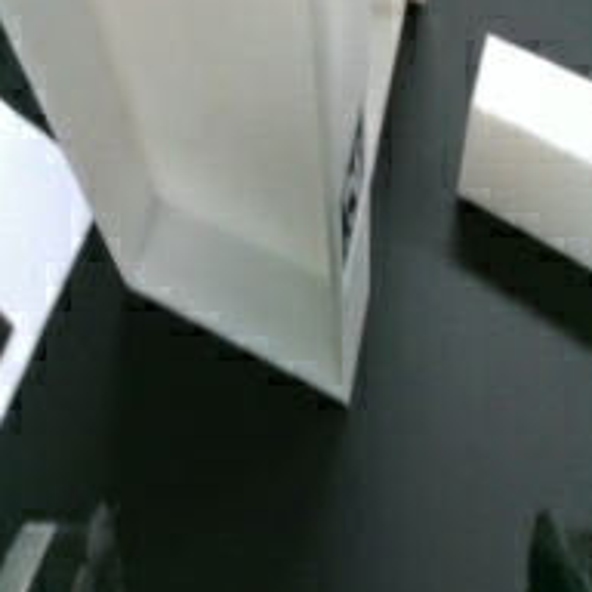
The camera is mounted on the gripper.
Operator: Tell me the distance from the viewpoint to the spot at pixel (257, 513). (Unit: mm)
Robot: Around 174 mm
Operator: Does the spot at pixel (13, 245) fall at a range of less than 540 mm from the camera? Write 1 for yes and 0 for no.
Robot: 1
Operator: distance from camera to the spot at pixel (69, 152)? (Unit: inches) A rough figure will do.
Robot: Around 7 in
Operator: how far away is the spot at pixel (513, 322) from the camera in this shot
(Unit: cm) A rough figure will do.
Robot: Around 18 cm
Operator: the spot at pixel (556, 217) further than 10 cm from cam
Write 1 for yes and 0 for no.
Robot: 1
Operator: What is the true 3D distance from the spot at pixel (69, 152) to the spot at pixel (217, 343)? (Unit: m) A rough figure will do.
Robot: Around 0.07 m
